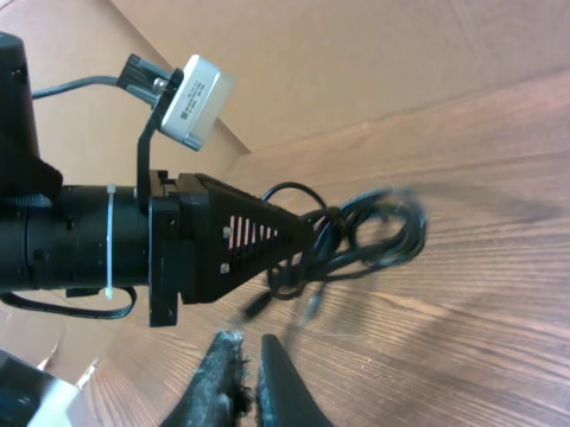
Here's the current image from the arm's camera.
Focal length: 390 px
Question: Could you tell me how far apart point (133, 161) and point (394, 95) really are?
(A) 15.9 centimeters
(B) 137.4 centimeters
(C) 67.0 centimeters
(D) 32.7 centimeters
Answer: (C)

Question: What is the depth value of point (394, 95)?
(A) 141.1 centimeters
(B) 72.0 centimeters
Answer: (B)

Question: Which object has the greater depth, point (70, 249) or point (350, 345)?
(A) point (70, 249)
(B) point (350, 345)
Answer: (B)

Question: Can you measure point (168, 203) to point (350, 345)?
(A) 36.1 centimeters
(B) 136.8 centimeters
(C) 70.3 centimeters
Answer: (A)

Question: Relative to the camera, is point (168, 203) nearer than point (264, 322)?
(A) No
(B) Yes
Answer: (B)

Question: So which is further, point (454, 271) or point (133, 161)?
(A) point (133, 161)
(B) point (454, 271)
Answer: (A)

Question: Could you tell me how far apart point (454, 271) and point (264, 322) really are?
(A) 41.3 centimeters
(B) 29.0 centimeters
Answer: (B)

